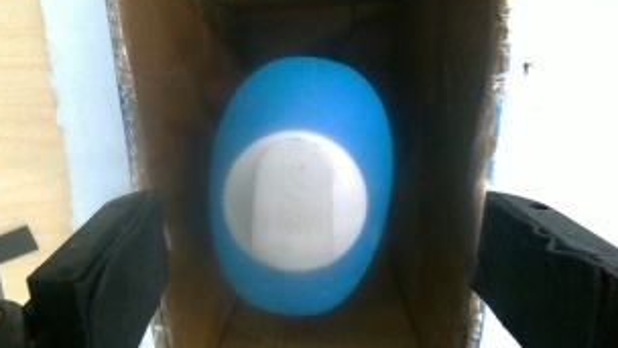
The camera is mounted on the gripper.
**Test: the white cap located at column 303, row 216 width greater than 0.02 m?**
yep

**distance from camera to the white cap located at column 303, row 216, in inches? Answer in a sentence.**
The distance from the camera to the white cap located at column 303, row 216 is 3.8 in.

